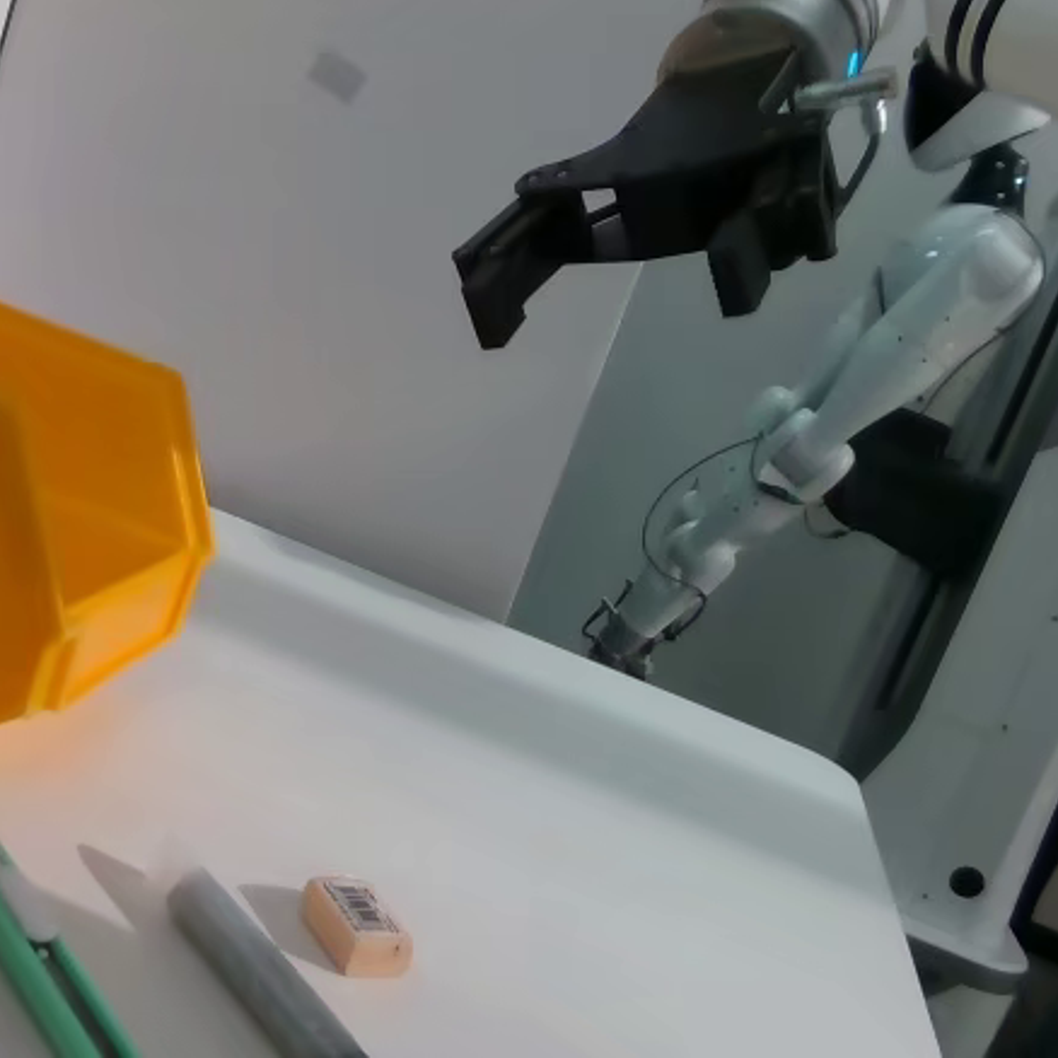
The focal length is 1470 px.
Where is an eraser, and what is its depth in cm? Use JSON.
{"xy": [365, 943], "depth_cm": 42.3}
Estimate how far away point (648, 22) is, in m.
0.820
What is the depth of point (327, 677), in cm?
65.4
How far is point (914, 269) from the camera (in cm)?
195.1
